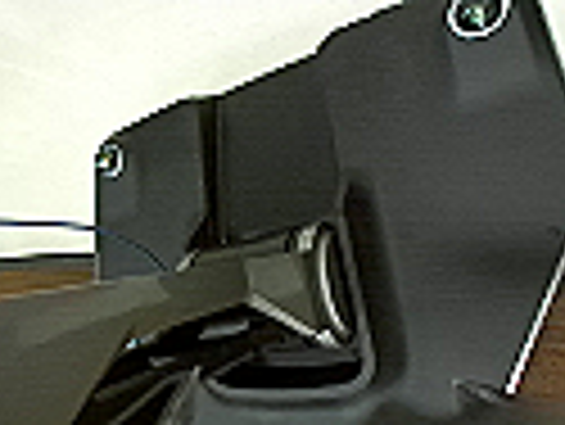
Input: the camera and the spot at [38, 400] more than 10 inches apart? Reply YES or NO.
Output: NO.
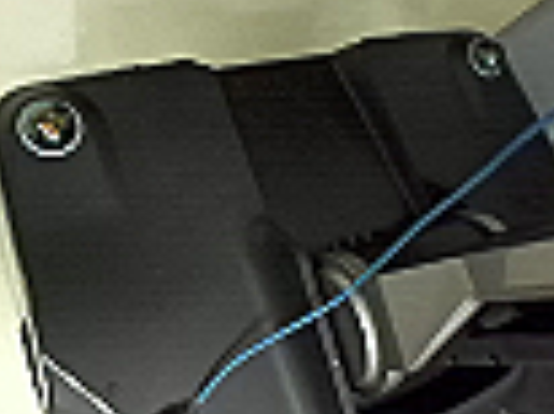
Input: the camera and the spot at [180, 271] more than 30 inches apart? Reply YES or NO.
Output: NO.
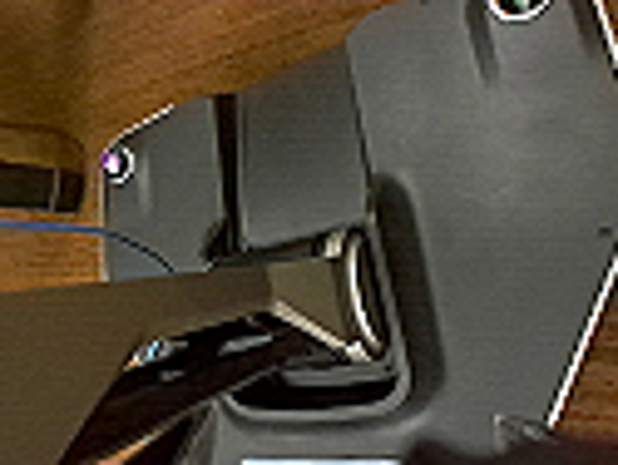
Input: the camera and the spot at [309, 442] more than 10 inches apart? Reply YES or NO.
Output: YES.
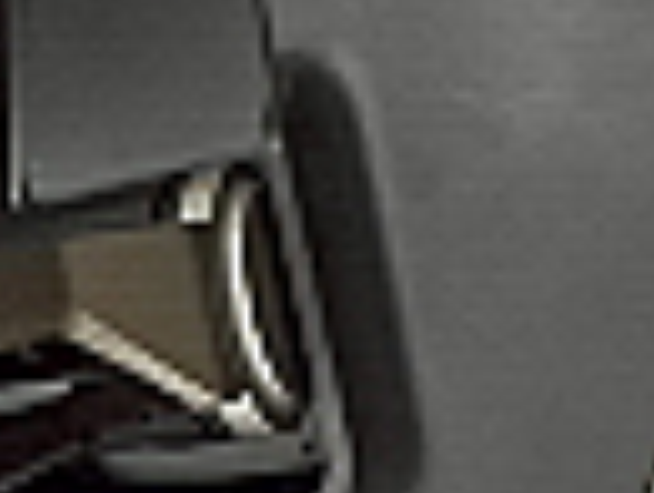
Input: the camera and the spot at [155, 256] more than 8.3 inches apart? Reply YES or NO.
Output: YES.
